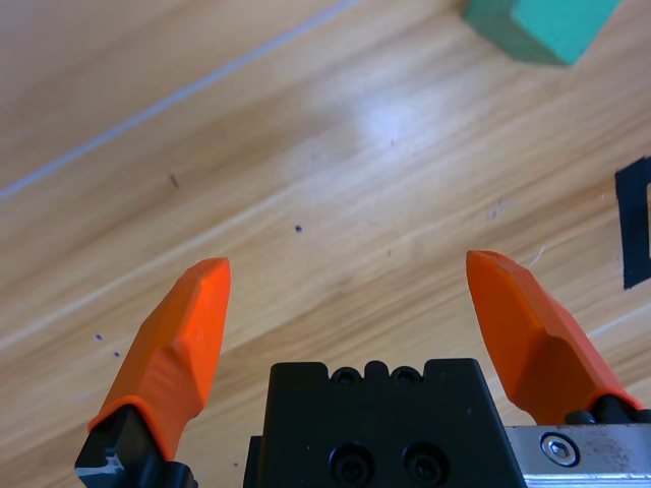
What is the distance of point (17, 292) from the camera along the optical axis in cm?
21.6

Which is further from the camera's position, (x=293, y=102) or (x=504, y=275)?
(x=293, y=102)

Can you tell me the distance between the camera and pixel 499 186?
0.778 ft

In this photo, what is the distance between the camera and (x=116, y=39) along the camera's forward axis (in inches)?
6.74

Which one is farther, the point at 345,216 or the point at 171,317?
the point at 345,216

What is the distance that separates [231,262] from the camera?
230 millimetres

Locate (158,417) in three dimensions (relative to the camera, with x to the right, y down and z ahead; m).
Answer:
(-0.034, 0.035, 0.082)

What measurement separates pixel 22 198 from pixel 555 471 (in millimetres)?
235

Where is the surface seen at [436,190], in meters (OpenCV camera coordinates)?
(0.065, -0.033, 0.231)

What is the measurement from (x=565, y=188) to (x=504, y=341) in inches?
7.01

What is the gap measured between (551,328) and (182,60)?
17.9 cm

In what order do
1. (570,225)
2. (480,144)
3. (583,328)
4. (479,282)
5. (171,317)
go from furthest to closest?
(583,328) → (570,225) → (480,144) → (479,282) → (171,317)

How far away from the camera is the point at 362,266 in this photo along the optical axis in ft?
0.810

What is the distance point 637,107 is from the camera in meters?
0.228

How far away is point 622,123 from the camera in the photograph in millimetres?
231

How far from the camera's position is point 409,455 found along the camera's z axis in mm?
65

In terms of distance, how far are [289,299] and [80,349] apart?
0.129 metres
